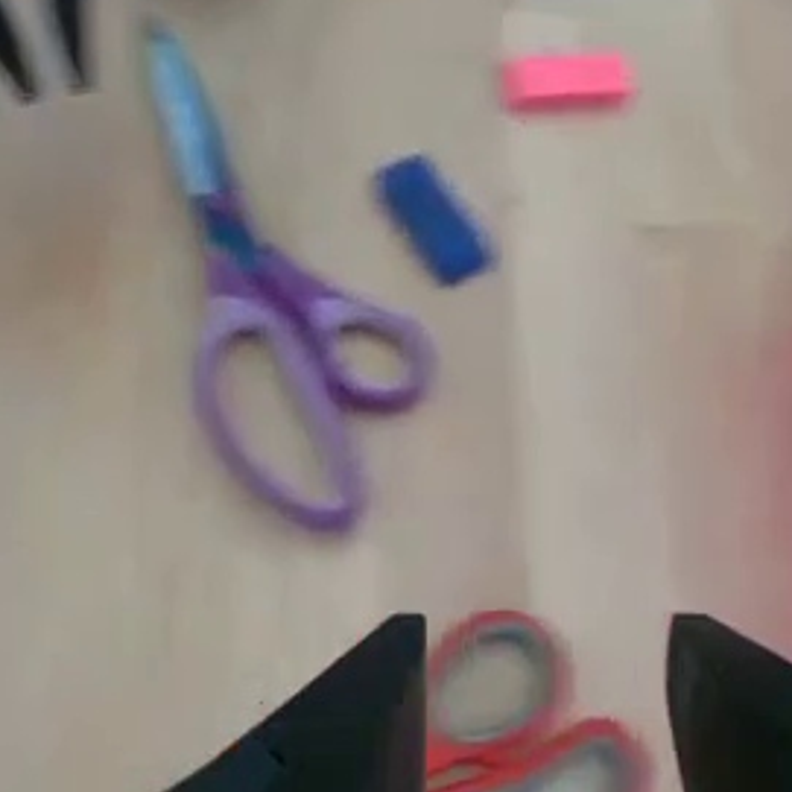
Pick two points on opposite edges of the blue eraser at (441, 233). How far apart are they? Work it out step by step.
Actual span ≈ 4.9 cm
Edges: (395, 164), (469, 276)
Span in the image = √((469 - 395)² + (276 - 164)²) = 134 px
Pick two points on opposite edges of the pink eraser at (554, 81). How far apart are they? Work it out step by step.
Actual span ≈ 5.0 cm
Edges: (503, 84), (629, 78)
Span in the image = √((629 - 503)² + (84 - 78)²) = 126 px
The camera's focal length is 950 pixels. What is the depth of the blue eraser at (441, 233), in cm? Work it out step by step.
Depth = focal length · actual span / span in the image = 950 · 4.9 / 134 = 34.7 cm
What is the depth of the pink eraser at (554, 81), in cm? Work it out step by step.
Depth = focal length · actual span / span in the image = 950 · 5.0 / 126 = 37.7 cm
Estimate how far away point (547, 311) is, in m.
0.330
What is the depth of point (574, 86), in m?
0.361
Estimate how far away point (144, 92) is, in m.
0.339
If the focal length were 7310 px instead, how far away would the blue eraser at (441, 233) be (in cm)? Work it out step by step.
Depth = focal length · actual span / span in the image = 7310 · 4.9 / 134 = 267.3 cm
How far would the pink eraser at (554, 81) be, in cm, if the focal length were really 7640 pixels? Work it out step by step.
Depth = focal length · actual span / span in the image = 7640 · 5.0 / 126 = 303.2 cm
